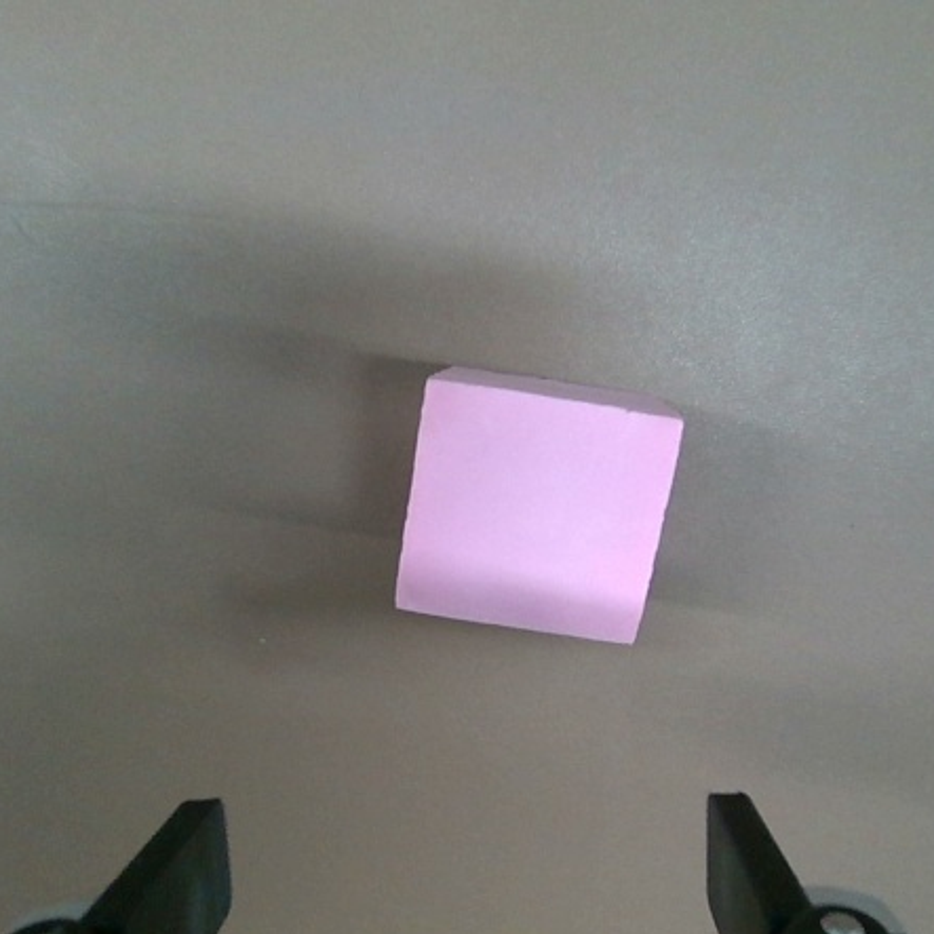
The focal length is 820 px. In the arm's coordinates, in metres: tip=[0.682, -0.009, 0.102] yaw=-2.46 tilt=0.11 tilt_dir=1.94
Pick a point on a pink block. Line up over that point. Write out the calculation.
Pink block: at (540, 485)
Where the gripper would land: (498, 617)
Error right in the picture ~ 0.014 m
Error up in the picture ~ 0.056 m
Picture right, in the arm's axes = (cos(yaw), sin(yaw)) = (cos(-2.46), sin(-2.46)) = (-0.777, -0.630)
Picture up, in the arm's axes = (-sin(yaw), cos(yaw)) = (0.630, -0.777)
Move = error right * picture right + error up * picture up = 0.014 * (-0.777, -0.630) + 0.056 * (0.630, -0.777) = (0.024, -0.052) m
Target = tip + move = (0.682, -0.009) + (0.024, -0.052) = (0.706, -0.061) m
Length of the move = sqrt(0.024**2 + (-0.052)**2) = 0.057 m
Lined up before moving (within 0.02 m)? 0.057 >= 0.02, so no
